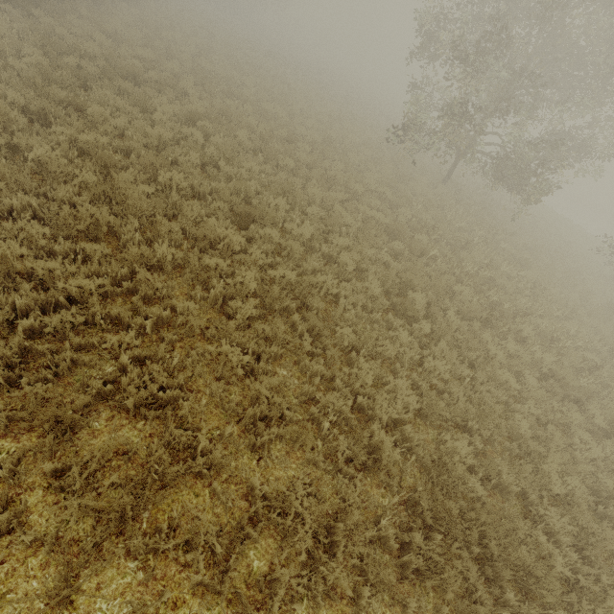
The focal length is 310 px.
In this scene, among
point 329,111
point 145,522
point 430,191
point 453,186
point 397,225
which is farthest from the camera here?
point 329,111

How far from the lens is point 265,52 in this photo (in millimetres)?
26375

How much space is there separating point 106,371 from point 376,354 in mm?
4534

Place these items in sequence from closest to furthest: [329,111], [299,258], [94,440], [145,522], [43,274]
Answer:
1. [145,522]
2. [94,440]
3. [43,274]
4. [299,258]
5. [329,111]

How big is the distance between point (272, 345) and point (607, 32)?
19.3 meters

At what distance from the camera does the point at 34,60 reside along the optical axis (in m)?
8.54

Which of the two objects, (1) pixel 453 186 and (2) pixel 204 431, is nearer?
(2) pixel 204 431

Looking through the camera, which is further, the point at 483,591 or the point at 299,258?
the point at 299,258

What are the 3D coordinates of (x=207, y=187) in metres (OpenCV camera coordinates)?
(-2.54, -3.05, 7.84)

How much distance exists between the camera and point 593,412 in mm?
7039

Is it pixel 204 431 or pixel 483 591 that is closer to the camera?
pixel 204 431

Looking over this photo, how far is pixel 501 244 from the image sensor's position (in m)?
14.0

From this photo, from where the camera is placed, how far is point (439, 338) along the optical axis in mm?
7406

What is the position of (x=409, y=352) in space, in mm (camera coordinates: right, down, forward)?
(2094, 934, 6293)

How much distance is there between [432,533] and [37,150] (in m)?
9.54

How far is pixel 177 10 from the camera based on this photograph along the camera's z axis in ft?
83.5

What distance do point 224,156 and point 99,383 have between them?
7.76 meters

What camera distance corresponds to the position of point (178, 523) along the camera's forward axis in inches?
128

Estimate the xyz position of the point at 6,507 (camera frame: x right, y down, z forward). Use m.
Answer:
(-2.85, 1.90, 2.91)

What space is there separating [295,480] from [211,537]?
45.8 inches

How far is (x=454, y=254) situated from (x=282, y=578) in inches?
403

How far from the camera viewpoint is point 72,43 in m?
10.5
